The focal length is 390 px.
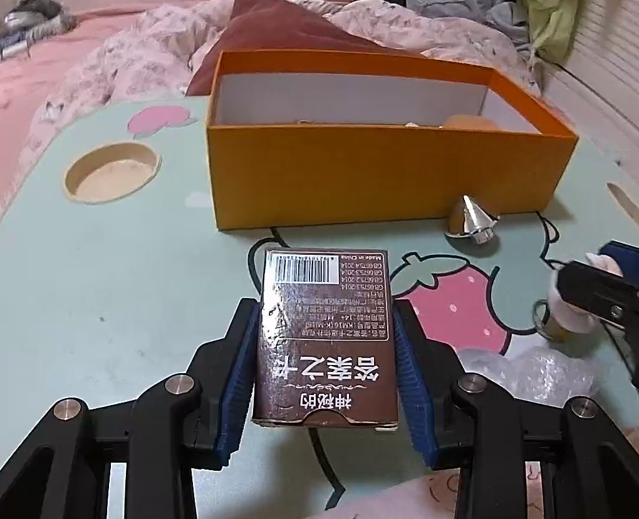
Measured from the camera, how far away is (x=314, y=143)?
0.19 meters

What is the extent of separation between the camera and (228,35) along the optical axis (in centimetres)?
40.4

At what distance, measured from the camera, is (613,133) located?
2.333 ft

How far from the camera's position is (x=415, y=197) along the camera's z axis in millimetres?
227

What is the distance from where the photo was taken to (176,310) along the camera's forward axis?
0.18m

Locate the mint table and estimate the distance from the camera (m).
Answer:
(74, 295), 0.180 m

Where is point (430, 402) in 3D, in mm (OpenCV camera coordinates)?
(23, 30, 74)

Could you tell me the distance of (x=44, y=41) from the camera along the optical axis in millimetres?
958

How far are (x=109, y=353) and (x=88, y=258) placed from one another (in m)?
0.07

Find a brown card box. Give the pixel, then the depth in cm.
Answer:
(326, 333), 10.8 cm

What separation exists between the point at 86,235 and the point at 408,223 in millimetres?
204

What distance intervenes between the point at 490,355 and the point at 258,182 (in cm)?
14.5

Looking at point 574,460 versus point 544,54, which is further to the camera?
point 544,54

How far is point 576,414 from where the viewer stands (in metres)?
0.06

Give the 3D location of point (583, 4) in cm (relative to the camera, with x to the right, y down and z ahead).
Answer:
(73.0, -66.9, 69.4)

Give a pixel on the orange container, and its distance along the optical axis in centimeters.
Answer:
(387, 156), 20.0 centimeters

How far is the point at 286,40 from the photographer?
37.0cm

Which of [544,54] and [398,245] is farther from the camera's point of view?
[544,54]

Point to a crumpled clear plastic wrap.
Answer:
[537, 374]

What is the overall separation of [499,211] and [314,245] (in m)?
0.14

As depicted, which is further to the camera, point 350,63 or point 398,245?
point 350,63
